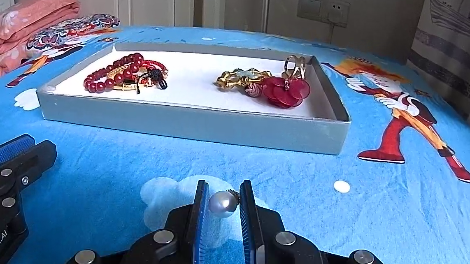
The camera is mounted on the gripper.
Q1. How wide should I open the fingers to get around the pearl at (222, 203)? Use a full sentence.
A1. Measured across, the pearl at (222, 203) comes to 0.5 inches.

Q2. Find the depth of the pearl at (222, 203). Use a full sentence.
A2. Measured from the camera, the pearl at (222, 203) is 4.7 inches away.

